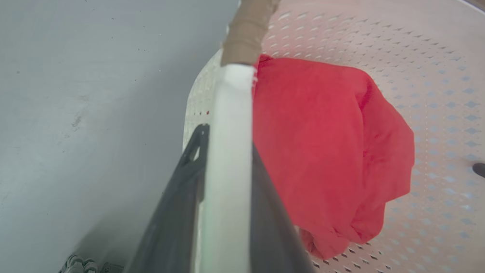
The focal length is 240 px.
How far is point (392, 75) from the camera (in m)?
0.26
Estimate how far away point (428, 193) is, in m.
0.26
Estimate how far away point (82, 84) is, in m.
0.25
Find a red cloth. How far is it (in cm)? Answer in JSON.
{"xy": [301, 121], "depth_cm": 20.2}
